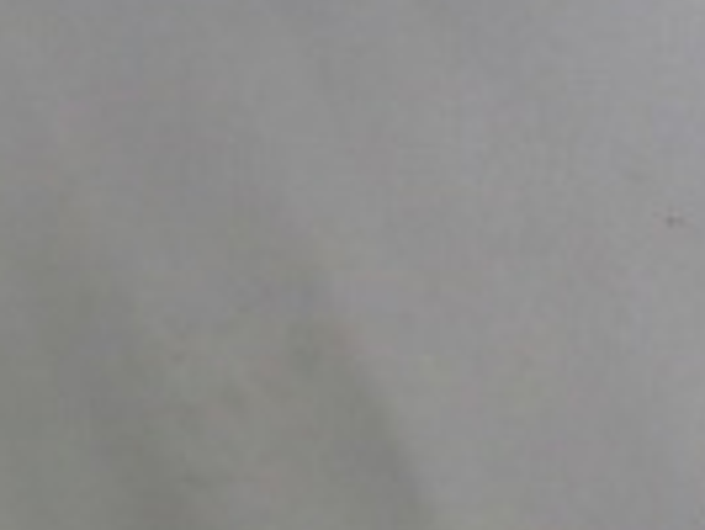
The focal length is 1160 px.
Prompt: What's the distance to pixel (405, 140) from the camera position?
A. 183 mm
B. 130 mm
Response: A

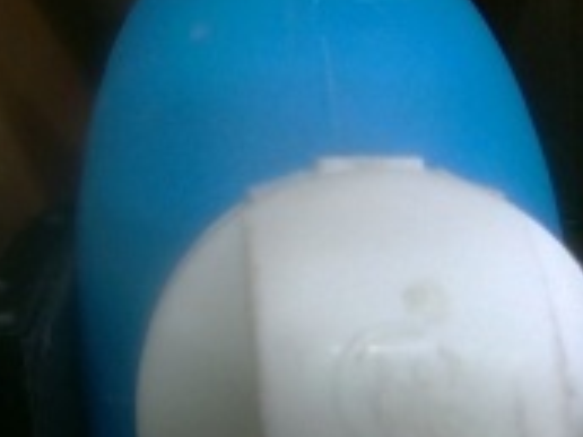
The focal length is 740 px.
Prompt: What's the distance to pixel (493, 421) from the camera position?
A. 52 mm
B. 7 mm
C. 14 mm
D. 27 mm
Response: A

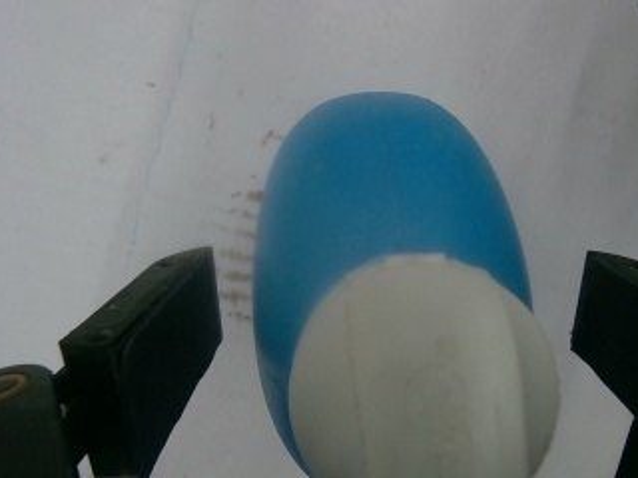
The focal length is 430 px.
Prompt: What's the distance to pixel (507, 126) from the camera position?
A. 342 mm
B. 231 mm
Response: B

